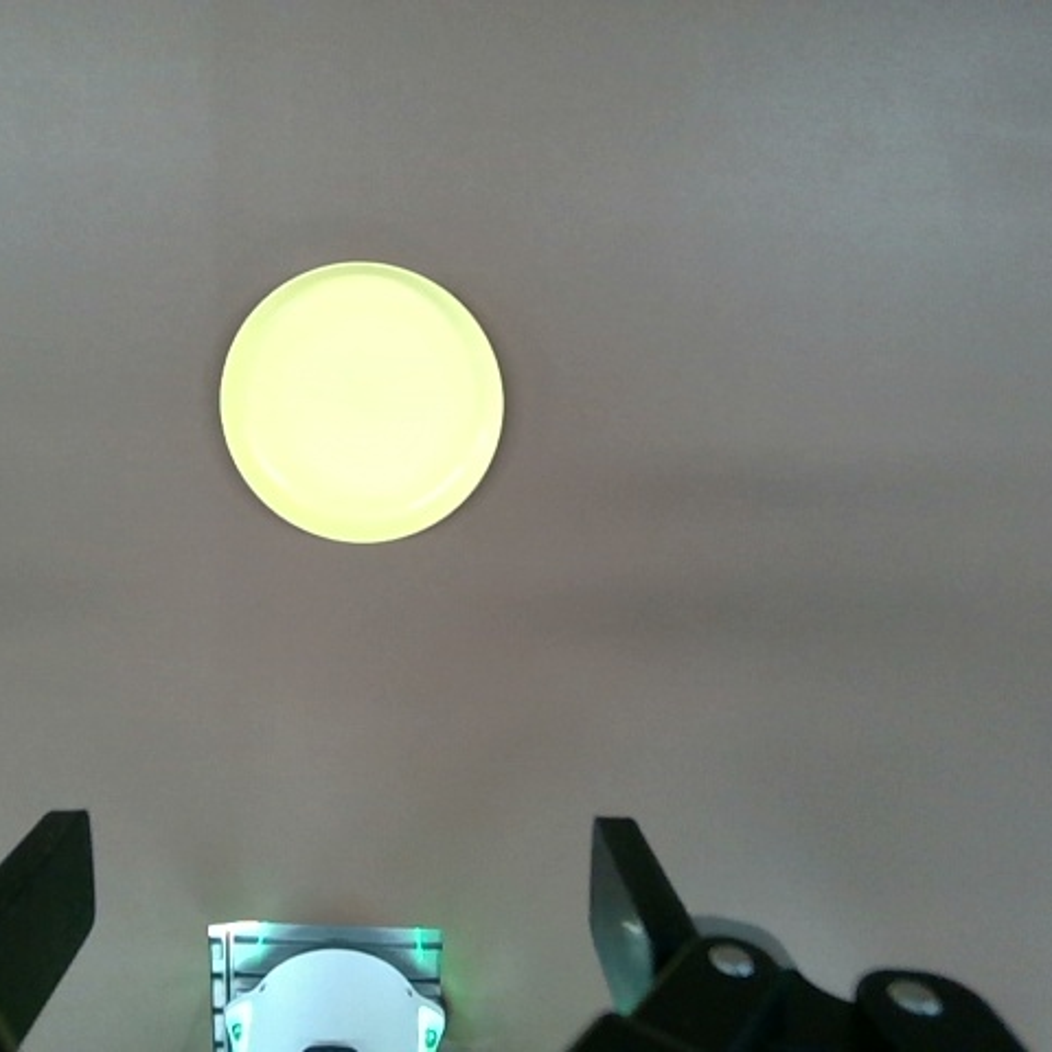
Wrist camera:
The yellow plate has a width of 18.5cm.
